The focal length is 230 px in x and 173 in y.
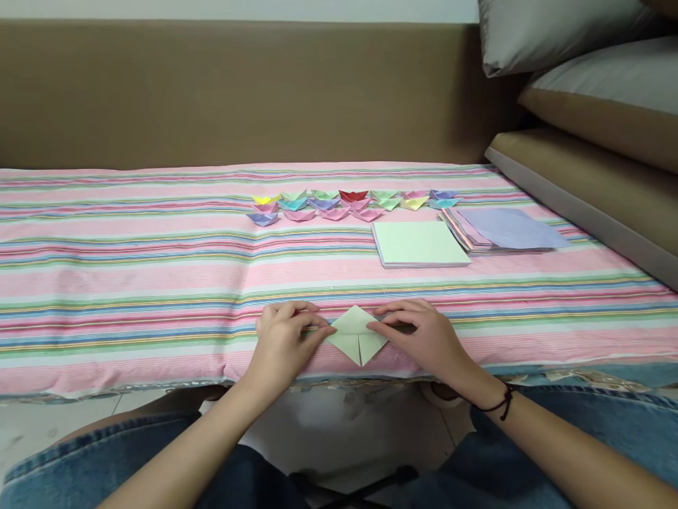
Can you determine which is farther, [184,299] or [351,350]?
[184,299]

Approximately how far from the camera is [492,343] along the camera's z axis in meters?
0.297

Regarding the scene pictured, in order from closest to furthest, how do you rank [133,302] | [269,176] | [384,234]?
[133,302], [384,234], [269,176]

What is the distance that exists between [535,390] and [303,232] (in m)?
0.470

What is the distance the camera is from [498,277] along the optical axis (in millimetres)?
374

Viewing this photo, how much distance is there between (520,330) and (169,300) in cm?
48.2

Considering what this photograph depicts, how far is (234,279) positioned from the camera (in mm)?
358

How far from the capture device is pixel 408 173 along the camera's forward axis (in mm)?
654

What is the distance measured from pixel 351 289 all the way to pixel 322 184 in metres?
0.389

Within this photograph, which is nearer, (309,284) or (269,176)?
(309,284)

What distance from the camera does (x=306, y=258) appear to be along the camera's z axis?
39.0cm

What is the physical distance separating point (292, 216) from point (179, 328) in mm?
313

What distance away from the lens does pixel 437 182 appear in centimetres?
60.9

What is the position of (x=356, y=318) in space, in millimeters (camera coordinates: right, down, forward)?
(23, 114, 303)

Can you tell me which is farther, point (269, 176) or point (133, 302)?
point (269, 176)

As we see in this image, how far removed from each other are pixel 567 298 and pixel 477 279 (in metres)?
0.125

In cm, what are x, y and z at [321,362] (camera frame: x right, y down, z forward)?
(-2.2, 17.9, 27.9)

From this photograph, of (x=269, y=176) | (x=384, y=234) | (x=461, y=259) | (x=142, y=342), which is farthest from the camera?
(x=269, y=176)

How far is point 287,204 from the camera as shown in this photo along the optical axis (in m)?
0.492

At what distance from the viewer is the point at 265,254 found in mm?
400

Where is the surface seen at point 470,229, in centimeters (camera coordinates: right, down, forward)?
(23.4, -6.0, 41.8)

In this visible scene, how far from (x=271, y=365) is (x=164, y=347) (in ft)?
0.535

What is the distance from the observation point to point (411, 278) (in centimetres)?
36.6
